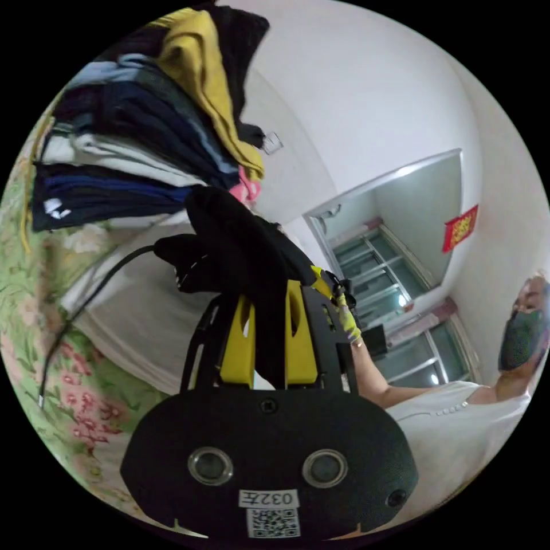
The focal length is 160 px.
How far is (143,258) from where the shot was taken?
0.249 m

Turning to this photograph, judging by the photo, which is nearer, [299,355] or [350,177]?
[299,355]

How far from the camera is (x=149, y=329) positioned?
0.210 m

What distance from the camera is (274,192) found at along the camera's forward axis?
0.943 metres

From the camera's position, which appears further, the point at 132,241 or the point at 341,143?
the point at 341,143

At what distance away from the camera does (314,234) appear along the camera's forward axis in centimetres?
117.5

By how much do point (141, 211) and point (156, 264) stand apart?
14.6cm

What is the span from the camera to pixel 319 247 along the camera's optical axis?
1.264 metres

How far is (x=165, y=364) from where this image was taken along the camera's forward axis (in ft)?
0.667

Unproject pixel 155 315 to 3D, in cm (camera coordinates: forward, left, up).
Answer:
(22.8, 20.5, -5.8)

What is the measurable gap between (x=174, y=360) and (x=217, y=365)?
0.229 meters

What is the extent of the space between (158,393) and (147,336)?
0.101m

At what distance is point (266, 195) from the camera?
0.959 meters

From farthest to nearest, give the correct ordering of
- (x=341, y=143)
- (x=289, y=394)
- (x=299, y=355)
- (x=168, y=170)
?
(x=341, y=143) → (x=168, y=170) → (x=299, y=355) → (x=289, y=394)

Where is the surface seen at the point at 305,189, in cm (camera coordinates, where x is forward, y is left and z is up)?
(93.8, -19.1, 59.1)

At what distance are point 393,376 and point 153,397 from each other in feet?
10.118

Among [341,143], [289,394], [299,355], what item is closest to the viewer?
[289,394]

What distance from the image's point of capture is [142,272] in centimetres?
23.8

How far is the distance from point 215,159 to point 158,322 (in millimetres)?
322

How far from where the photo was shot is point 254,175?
35.6 cm

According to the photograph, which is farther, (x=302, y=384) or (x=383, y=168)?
(x=383, y=168)

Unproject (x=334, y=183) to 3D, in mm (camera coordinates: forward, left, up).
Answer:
(905, -388, 641)

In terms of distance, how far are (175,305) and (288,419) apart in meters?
0.294
